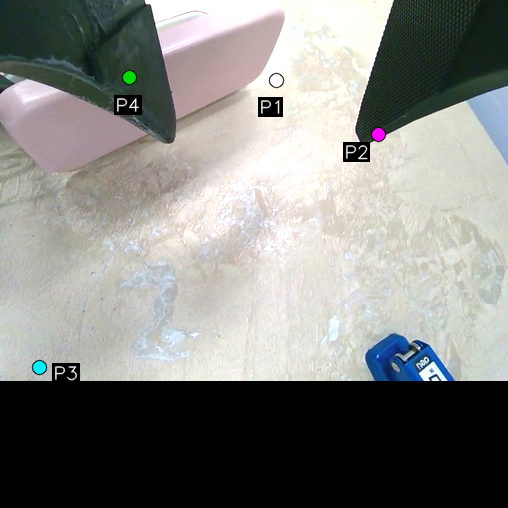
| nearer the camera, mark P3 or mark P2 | mark P2 |
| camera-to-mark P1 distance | 0.269m |
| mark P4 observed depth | 0.095m |
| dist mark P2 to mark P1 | 0.163m |
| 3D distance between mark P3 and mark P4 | 0.166m |
